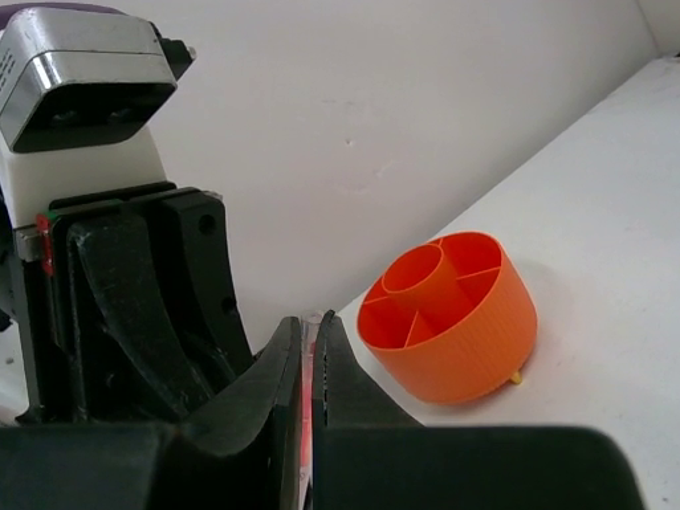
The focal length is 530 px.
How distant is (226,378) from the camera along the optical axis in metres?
0.186

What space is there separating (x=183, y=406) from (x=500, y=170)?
2.265ft

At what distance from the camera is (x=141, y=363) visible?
16.7cm

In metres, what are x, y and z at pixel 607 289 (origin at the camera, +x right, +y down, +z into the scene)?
(0.239, 0.031, 0.466)

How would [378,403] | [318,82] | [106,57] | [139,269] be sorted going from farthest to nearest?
[318,82]
[139,269]
[106,57]
[378,403]

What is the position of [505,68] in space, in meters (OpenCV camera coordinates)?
(0.232, -0.262, 0.735)

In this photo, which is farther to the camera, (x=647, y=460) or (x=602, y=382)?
(x=602, y=382)

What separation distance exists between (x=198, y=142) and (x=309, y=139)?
0.473 ft

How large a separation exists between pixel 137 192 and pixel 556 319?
0.403m

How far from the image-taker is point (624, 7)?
2.468 feet

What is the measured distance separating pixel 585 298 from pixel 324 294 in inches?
14.96

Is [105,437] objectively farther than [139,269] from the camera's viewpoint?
No

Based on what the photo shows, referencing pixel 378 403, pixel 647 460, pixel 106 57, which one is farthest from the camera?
pixel 647 460

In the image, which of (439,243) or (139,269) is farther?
(439,243)

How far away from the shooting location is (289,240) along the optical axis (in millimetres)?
730

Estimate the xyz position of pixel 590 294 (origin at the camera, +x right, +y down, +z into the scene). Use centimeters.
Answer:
(22.7, 3.6, 47.5)

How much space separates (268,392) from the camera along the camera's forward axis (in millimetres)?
89

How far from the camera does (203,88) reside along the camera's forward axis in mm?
650

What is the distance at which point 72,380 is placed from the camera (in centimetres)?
18.7

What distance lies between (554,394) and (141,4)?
0.605m

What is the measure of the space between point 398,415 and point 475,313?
33.6 centimetres

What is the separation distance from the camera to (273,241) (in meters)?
0.724

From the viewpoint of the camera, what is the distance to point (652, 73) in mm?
718
